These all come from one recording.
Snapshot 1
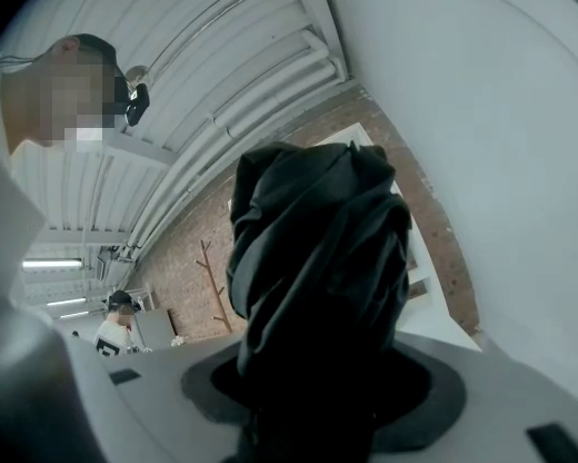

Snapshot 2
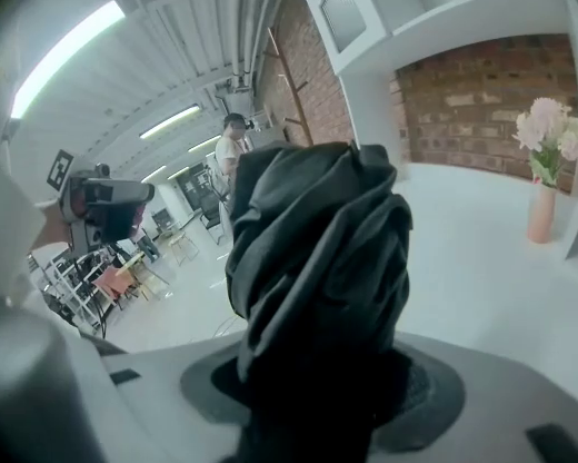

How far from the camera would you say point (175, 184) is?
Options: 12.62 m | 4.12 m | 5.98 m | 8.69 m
4.12 m
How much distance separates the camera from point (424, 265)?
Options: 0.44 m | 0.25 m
0.25 m
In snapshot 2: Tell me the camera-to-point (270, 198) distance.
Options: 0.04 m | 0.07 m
0.07 m
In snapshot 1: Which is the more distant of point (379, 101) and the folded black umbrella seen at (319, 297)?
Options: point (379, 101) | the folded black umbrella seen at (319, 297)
point (379, 101)
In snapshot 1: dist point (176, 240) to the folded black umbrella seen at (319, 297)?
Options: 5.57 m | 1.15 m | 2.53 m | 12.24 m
2.53 m
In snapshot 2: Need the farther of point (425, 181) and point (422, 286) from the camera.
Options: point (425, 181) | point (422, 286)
point (425, 181)
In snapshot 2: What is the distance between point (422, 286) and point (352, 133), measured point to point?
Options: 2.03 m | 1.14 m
1.14 m
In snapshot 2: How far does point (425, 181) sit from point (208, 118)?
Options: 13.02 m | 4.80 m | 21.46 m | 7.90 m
4.80 m
